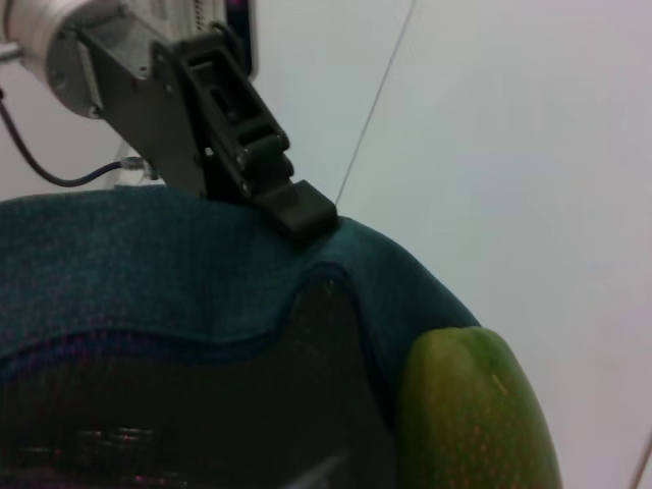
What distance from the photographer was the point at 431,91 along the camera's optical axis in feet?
1.810

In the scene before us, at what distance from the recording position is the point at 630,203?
1.310 feet

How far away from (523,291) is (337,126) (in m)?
0.286

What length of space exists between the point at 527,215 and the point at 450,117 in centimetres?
12.4

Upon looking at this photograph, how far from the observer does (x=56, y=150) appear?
1.154 meters

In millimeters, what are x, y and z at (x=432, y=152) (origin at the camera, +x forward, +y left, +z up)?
(531, -86, 81)

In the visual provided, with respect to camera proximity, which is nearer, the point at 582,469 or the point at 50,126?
the point at 582,469

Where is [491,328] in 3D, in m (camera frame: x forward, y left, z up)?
(0.447, -0.114, -0.059)

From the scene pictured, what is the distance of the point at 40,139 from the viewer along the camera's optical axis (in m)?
1.140

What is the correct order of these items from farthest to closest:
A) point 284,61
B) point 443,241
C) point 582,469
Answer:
1. point 284,61
2. point 443,241
3. point 582,469

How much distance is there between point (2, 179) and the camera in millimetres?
1120

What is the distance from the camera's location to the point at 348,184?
59.9cm

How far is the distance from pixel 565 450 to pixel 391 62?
384 mm

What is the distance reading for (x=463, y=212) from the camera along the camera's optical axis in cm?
49.1

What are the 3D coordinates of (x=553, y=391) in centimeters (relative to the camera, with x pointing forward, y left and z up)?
(40.5, -14.4, -9.5)

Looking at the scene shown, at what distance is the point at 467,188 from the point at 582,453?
0.212 meters

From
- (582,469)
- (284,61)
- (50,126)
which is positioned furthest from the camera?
(50,126)

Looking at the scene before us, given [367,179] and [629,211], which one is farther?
[367,179]

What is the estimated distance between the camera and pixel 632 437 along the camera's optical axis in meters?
0.365

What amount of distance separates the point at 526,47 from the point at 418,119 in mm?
108

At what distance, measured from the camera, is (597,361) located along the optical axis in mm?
390

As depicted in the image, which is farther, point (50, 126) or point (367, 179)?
point (50, 126)

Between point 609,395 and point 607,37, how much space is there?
248mm
